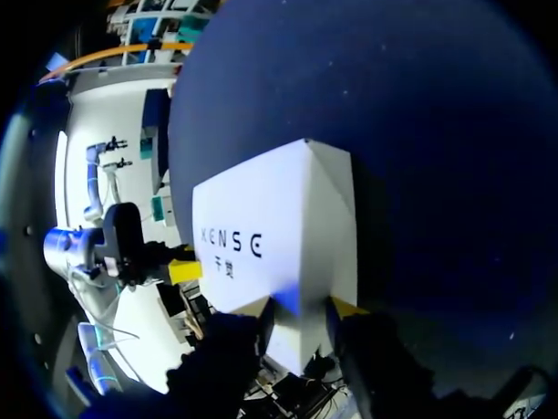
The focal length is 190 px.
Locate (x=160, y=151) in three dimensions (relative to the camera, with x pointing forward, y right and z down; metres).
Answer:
(1.075, -0.805, -0.399)

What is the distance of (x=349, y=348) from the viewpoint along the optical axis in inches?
2.12

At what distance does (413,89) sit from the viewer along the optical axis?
72 mm

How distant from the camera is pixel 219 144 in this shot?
26.0 centimetres

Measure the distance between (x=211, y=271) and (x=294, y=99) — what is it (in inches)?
7.23

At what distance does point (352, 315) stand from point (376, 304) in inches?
2.20

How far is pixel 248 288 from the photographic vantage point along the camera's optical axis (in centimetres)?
12.6

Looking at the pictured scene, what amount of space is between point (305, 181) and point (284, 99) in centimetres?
10.4

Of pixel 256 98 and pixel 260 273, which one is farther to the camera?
pixel 256 98

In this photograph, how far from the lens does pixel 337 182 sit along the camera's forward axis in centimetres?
9.7

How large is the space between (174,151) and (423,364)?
0.736 m

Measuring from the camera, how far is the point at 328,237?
95 mm

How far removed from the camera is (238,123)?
0.213m

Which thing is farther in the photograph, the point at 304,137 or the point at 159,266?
the point at 159,266

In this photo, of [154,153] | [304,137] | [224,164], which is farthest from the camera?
[154,153]

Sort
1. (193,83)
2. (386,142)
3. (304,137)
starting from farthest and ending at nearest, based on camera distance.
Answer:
1. (193,83)
2. (304,137)
3. (386,142)

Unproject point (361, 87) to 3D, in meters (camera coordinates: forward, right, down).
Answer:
(0.097, 0.051, -0.081)

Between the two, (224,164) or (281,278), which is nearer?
(281,278)

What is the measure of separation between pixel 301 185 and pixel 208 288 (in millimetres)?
176

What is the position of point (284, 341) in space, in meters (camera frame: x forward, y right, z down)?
(0.096, 0.002, 0.080)

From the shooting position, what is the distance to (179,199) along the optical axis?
0.550 m

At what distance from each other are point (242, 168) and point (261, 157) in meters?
0.022

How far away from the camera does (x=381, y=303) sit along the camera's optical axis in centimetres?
10.8
